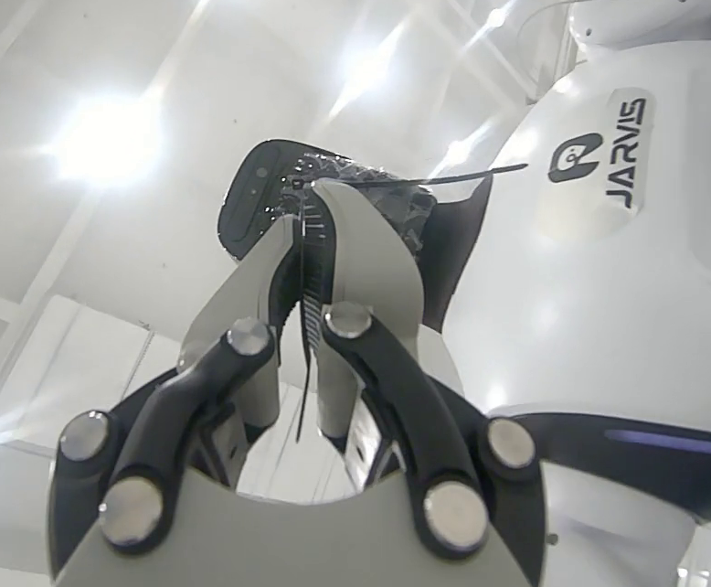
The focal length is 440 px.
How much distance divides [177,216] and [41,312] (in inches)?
64.49

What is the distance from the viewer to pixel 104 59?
3576 mm

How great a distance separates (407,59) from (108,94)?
327.9cm

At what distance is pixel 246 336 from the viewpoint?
0.089 meters

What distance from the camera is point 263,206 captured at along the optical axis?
1.342 feet

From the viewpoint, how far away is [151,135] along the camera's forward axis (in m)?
3.997

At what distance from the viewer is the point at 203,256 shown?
4.702 m

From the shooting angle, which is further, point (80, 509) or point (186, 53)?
point (186, 53)

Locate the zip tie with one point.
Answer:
[306,339]

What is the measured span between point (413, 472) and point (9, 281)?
189.73 inches

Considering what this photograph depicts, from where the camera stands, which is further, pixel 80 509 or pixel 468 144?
pixel 468 144

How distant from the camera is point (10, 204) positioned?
3516mm

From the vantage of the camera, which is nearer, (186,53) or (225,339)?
(225,339)

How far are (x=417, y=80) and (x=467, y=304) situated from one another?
17.075 ft

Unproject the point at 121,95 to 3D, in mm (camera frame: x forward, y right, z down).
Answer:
(3754, -2235, -1925)

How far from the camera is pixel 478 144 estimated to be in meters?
5.441

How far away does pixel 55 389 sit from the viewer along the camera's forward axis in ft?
13.437

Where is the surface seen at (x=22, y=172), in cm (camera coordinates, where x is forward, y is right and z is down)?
(350.6, -305.2, -108.7)
